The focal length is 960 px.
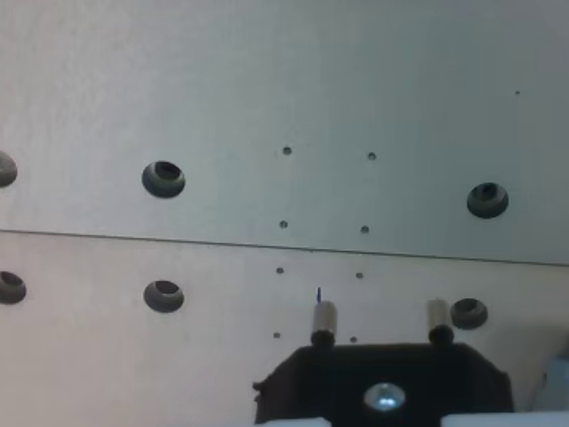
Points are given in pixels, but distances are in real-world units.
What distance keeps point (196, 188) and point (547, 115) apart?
15.3cm

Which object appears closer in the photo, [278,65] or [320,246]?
[278,65]

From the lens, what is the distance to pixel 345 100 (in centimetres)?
39.5

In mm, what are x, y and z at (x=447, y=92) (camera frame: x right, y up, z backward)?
(67, 50, -391)

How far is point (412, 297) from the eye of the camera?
44.3cm

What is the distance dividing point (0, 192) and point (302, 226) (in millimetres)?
130

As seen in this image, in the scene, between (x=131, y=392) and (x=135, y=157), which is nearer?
(x=135, y=157)

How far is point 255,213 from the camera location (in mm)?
424

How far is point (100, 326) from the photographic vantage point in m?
0.459

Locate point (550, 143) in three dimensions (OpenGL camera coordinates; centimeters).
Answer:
(11.3, 3.0, -40.0)

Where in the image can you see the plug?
(383, 384)

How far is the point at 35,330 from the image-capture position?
1.519ft

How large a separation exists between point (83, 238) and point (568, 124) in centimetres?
21.7

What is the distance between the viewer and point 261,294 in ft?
1.463

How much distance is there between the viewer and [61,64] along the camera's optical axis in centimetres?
39.5

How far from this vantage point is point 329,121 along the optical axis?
401mm

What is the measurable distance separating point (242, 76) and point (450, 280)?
0.441 ft

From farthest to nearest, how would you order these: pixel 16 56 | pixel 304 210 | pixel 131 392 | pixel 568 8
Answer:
pixel 131 392, pixel 304 210, pixel 16 56, pixel 568 8
